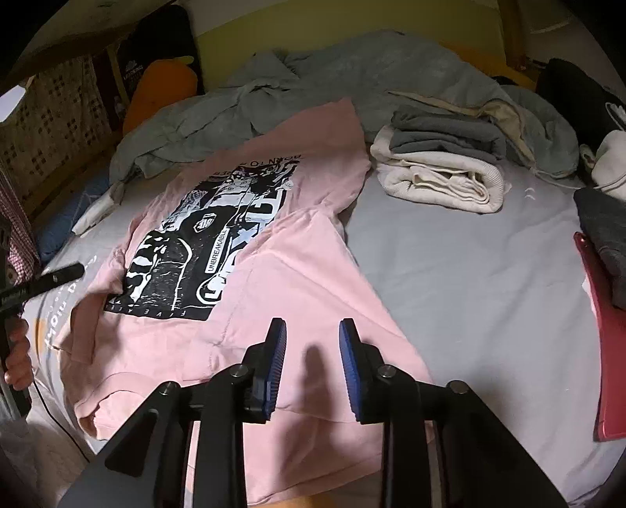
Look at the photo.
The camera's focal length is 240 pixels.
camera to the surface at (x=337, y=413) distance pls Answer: Looking through the camera, the surface at (x=337, y=413) is about 12 cm away.
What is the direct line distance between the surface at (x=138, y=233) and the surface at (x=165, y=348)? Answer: The segment joining the surface at (x=138, y=233) and the surface at (x=165, y=348) has a length of 28 cm.
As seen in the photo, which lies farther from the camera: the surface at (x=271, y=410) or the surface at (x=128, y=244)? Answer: When the surface at (x=271, y=410) and the surface at (x=128, y=244) are compared by camera distance, the farther is the surface at (x=128, y=244).
